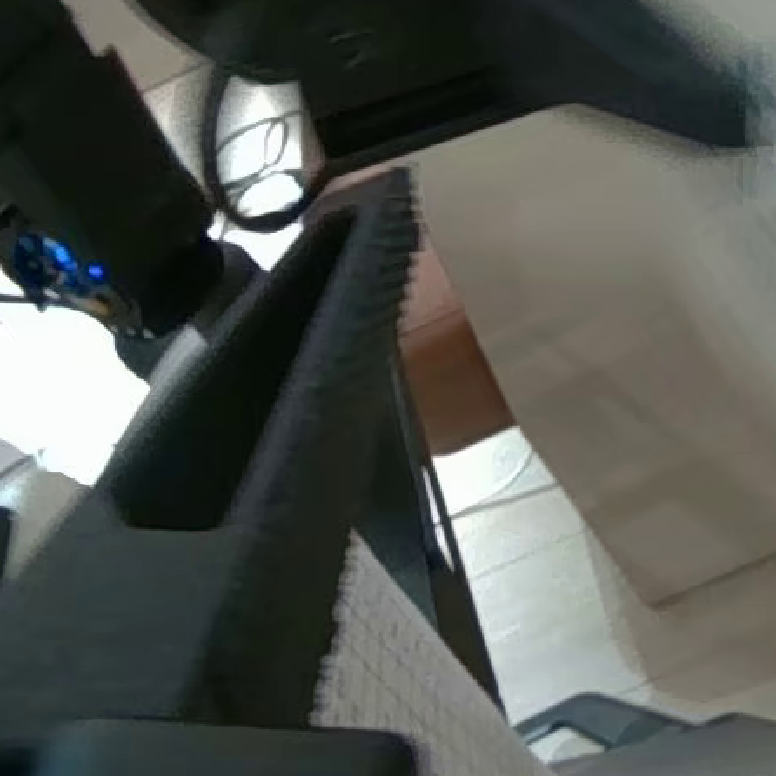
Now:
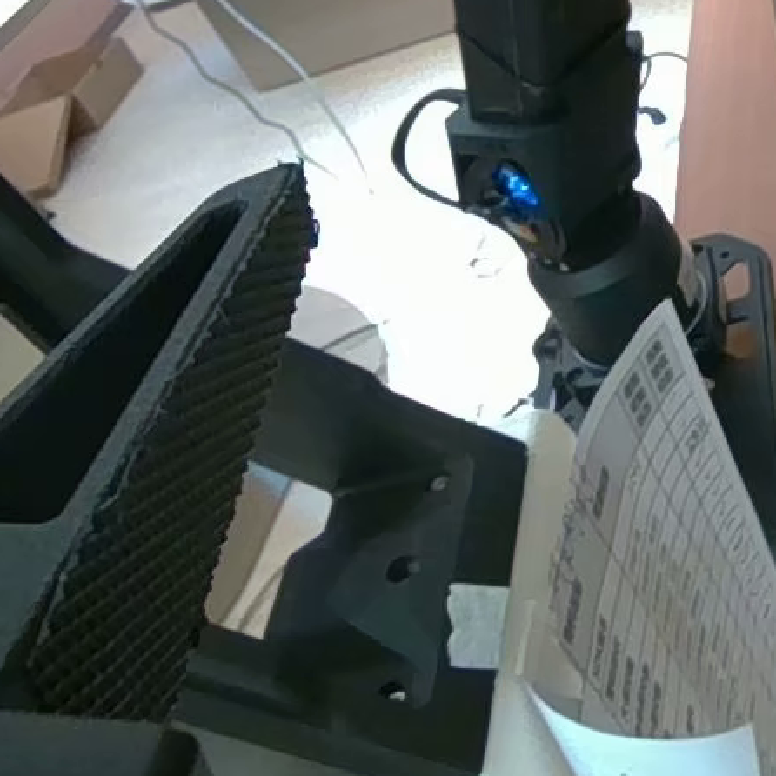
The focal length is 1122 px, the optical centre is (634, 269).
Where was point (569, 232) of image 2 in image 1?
[138, 292]
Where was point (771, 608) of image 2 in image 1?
[395, 627]
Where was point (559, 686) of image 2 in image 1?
hidden
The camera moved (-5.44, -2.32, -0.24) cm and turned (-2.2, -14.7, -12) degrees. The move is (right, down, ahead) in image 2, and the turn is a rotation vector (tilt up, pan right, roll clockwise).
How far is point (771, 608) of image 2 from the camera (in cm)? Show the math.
Same point in image 1: (395, 627)
Lens distortion: small
Corrected for the turn = (395, 627) rotated by (2.2, 14.7, 12) degrees = (624, 545)
Parallax in x = 624 - 771 = -147 px
Pixels from centre = 624 - 634 = -10 px
Depth = (focal length · move right - pixels from centre · move ahead) / parallax = (1122 · (-5.44) - (-10) · (-0.24)) / (-147) = (-6103.68 - 2.4) / (-147) = -6106.08 / (-147) = 41.5 cm
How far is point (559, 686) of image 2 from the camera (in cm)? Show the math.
Same point in image 1: hidden, so can't triangulate
Depth by eye ≈ 25.7 cm
